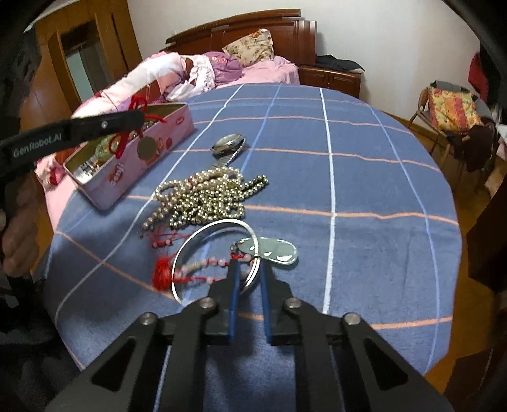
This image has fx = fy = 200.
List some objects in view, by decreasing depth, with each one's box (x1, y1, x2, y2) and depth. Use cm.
black folded clothing: [316, 55, 365, 71], 117.6 cm
wooden nightstand: [298, 66, 362, 98], 110.8 cm
silver wristwatch: [211, 133, 246, 167], 21.1 cm
pink tin box: [63, 103, 195, 210], 18.5 cm
pearl necklace: [142, 167, 269, 231], 17.4 cm
green jade pendant: [237, 237, 298, 266], 12.8 cm

